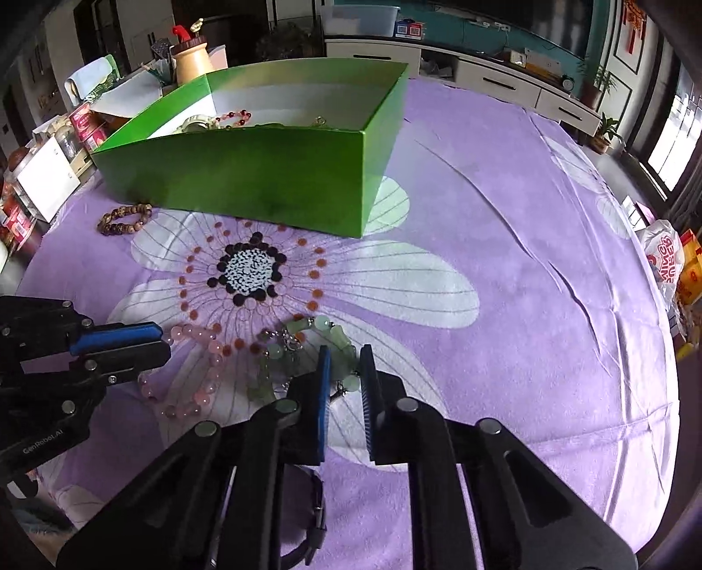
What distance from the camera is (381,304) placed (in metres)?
0.144

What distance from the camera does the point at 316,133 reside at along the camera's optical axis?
0.109 meters

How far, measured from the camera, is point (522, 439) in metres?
0.100

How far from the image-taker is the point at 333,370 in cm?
12.5

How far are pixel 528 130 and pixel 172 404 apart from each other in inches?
19.96

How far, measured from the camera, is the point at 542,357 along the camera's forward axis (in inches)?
4.83

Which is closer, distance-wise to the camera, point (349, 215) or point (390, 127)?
point (349, 215)

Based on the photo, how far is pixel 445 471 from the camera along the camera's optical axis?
0.162ft

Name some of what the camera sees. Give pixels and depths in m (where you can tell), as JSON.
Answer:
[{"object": "green jade bracelet", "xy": [308, 345]}, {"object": "box", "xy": [263, 174], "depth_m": 0.139}]

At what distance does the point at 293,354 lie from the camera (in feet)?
0.425

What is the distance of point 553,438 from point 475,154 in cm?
25.6

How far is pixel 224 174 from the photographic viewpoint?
0.146 meters

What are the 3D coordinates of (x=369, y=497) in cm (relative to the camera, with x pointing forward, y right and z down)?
(9.2, 1.0, 9.4)

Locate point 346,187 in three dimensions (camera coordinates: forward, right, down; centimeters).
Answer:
(13.3, 0.0, -5.0)

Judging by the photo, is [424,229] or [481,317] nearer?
[481,317]

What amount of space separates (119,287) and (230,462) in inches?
6.82

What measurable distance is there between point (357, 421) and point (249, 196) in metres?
0.144
